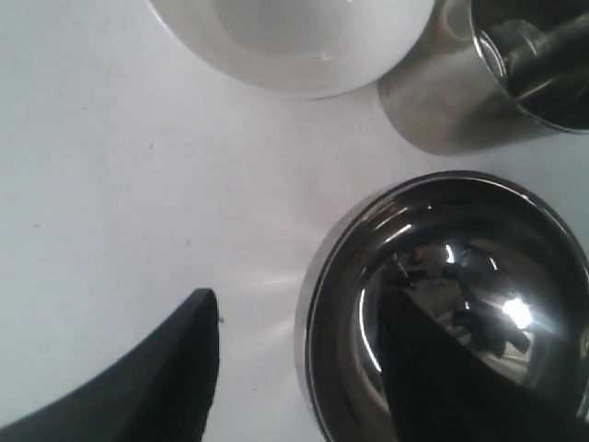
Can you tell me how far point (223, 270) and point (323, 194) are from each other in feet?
0.187

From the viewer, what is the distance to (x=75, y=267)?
0.180 meters

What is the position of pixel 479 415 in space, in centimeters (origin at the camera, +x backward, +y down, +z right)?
(-6.5, 3.1, 2.7)

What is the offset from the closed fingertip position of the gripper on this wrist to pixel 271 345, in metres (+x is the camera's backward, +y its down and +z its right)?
(-0.078, 0.031, -0.011)

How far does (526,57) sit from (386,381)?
6.90 inches

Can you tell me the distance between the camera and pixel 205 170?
197 mm

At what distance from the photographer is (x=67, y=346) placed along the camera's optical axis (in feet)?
0.578

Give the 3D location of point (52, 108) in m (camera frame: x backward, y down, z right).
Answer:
(-0.183, -0.037, -0.096)

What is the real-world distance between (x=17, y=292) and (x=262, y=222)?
0.099m

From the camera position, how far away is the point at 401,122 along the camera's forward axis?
21.0cm

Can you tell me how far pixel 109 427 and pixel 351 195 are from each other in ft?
0.536

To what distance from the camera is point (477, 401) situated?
6.9 cm

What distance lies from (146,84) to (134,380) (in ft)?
0.480

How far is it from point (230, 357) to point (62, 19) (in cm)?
15.6

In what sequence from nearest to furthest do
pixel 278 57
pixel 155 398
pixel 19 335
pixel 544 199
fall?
1. pixel 155 398
2. pixel 19 335
3. pixel 278 57
4. pixel 544 199

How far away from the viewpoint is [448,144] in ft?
0.666

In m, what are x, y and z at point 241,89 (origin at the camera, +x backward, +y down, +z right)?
(-0.204, -0.050, -0.023)

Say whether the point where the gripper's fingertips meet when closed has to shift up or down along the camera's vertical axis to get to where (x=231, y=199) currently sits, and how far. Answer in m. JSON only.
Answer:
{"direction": "up", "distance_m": 0.032}

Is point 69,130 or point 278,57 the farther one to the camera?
point 278,57

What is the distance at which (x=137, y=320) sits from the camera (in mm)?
184

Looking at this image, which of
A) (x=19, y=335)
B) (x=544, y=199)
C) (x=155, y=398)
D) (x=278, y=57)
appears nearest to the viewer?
(x=155, y=398)

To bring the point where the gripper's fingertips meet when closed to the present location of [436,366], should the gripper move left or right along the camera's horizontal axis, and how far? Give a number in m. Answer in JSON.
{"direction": "right", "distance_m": 0.024}

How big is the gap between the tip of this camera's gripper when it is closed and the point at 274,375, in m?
0.088

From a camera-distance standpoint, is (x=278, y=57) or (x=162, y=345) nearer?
(x=162, y=345)

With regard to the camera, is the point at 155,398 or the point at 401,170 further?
the point at 401,170

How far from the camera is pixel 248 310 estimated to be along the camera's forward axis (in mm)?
195

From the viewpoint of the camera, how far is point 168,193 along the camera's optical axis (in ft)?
0.629
